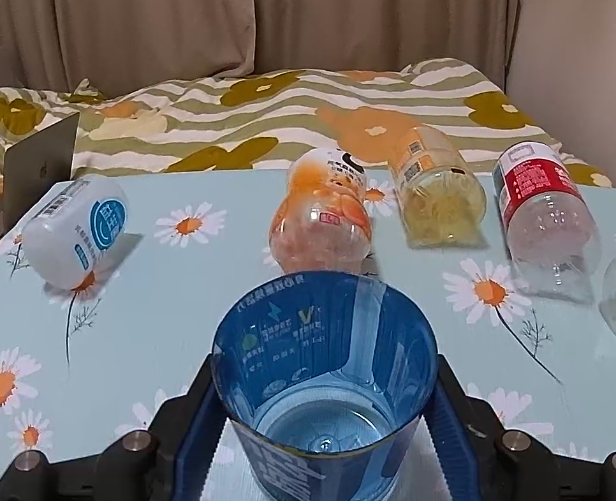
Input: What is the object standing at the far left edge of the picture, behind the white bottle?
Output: A laptop.
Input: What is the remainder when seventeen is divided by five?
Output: Two.
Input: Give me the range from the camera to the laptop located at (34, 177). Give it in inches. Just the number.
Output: 27.0
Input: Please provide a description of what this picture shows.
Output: A gripper holds a translucent blue cup above a light blue floral tabletop on which several bottles and a laptop are placed, with a patterned bed and brown curtains in the background.
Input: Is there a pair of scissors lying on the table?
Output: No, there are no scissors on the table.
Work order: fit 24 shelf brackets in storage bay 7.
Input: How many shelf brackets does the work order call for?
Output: The work order calls for 24 shelf brackets.
